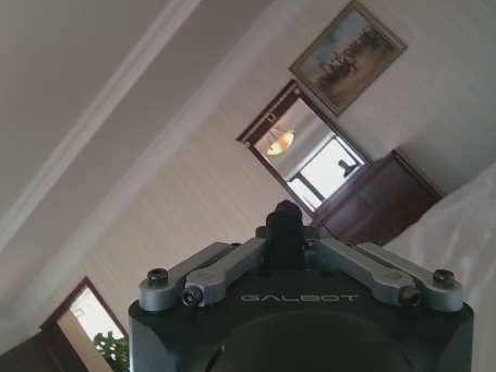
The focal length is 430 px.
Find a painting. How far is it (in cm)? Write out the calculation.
Pixel: (354, 49)
Opposite edges: (313, 90), (380, 23)
Size in pixels = sqrt((380 - 313)**2 + (90 - 23)**2) = 95 px
True size ~ 76.7 cm
Depth = focal length * true size / size in pixels = 430 * 76.7 / 95 = 347.2 cm
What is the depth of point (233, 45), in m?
3.708
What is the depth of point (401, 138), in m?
3.373
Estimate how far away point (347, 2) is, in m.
3.507
